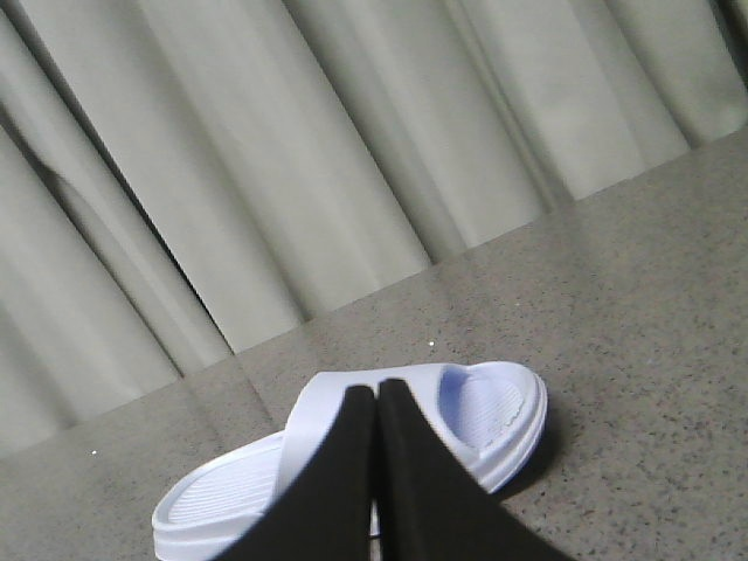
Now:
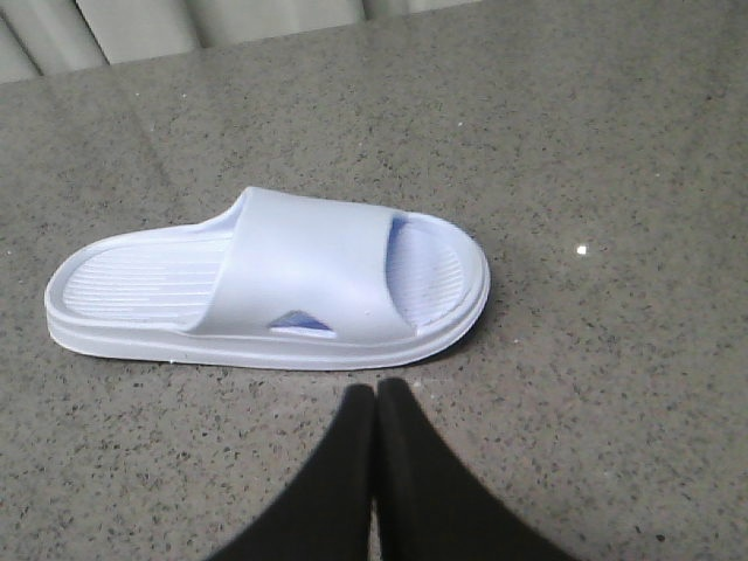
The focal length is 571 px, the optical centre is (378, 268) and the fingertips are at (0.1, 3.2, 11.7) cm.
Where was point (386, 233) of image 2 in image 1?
[439, 375]
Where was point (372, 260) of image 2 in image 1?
[424, 395]
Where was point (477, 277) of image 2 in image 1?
[531, 390]
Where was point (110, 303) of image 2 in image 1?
[207, 512]
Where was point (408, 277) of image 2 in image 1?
[474, 421]
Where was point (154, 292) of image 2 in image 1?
[245, 495]
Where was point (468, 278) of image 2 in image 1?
[523, 394]
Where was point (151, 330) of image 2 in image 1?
[235, 519]
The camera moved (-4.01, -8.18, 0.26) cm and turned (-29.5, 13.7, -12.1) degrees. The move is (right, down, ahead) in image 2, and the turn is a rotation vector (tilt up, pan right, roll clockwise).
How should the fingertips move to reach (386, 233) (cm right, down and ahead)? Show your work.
Same point in image 1: (439, 375)
Lens distortion: small
With the camera's turn undone = (439, 375) rotated by (29.5, -13.7, 12.1) degrees = (307, 69)
Shift in y = 69 - 233 = -164 px
Pixels from centre = 69 - 268 = -199 px
Depth = (focal length * move down - pixels from centre * move ahead) / shift = (571 * (-8.18) - (-199) * 0.26) / (-164) = (-4670.78 - (-51.74)) / (-164) = -4619.04 / (-164) = 28.2 cm
Right of the camera = (x - centre x) * depth / focal length = (386 - 378) * 28.2 / 571 = 0.4 cm
Down from the camera = (y - centre y) * depth / focal length = (233 - 268) * 28.2 / 571 = -1.7 cm
Offset = (right, down, depth) - fingertips = (0.4, -1.7, 28.2) - (0.1, 3.2, 11.7) = (0.3, -4.9, 16.5) cm
Between the fingers? no
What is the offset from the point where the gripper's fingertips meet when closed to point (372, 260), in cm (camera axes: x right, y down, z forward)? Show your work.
Same point in image 1: (424, 395)
Lens distortion: small
With the camera's turn undone = (424, 395) rotated by (29.5, -13.7, 12.1) degrees = (288, 86)
Shift in y = 86 - 260 = -174 px
Pixels from centre = 86 - 268 = -182 px
Depth = (focal length * move down - pixels from centre * move ahead) / shift = (571 * (-8.18) - (-182) * 0.26) / (-174) = (-4670.78 - (-47.32)) / (-174) = -4623.46 / (-174) = 26.6 cm
Right of the camera = (x - centre x) * depth / focal length = (372 - 378) * 26.6 / 571 = -0.3 cm
Down from the camera = (y - centre y) * depth / focal length = (260 - 268) * 26.6 / 571 = -0.4 cm
Offset = (right, down, depth) - fingertips = (-0.3, -0.4, 26.6) - (0.1, 3.2, 11.7) = (-0.4, -3.6, 14.9) cm
Between the fingers? no
